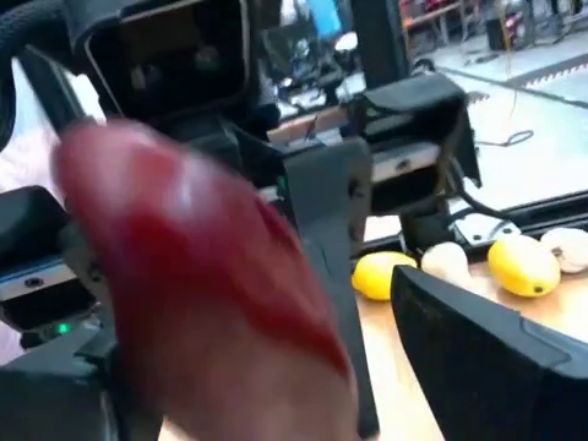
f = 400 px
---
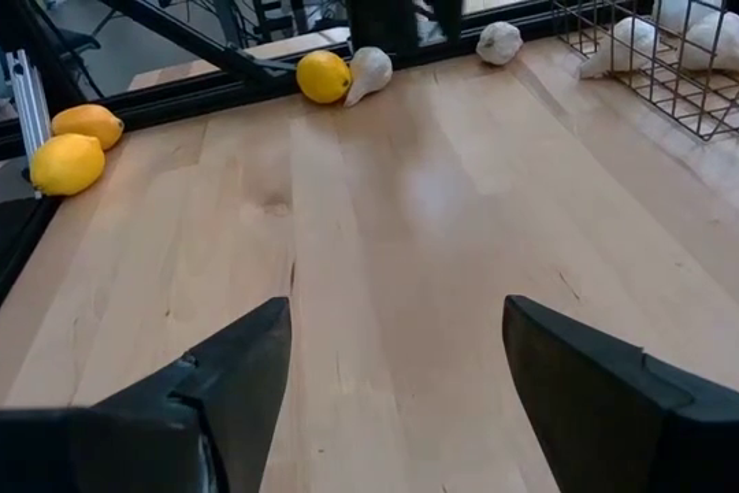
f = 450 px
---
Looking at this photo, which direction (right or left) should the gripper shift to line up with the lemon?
Left.
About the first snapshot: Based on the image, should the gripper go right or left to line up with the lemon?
Right.
